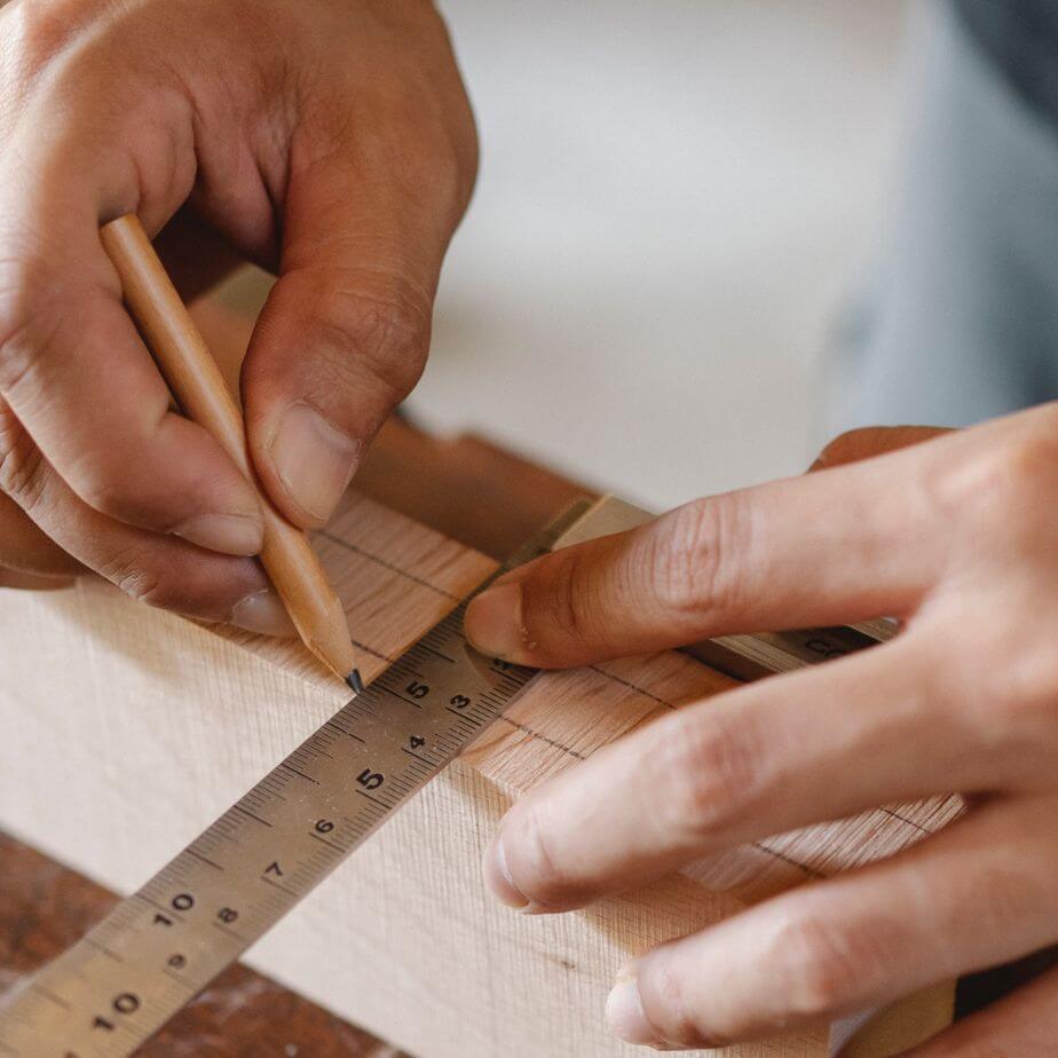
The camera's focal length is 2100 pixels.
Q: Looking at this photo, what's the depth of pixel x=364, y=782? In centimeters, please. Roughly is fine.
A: approx. 31 cm
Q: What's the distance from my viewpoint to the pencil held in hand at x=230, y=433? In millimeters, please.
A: approx. 312 mm
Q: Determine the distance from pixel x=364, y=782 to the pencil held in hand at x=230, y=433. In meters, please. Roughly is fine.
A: approx. 0.06 m
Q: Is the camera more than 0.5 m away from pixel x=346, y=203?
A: no
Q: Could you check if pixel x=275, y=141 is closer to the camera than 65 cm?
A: yes
